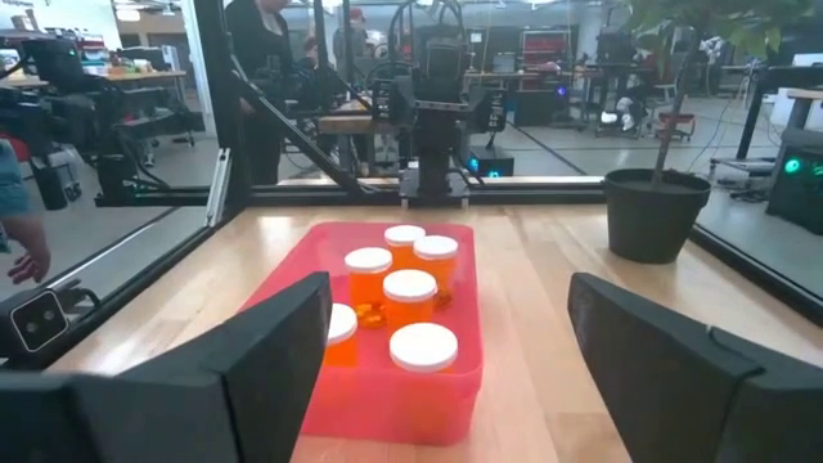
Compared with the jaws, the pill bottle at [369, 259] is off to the left.
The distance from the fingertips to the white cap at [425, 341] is 18cm.
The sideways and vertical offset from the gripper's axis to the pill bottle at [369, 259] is 5cm to the left and 11cm down.
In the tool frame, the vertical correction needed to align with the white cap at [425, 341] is 11cm down.
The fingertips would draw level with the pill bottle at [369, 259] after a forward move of 27cm.
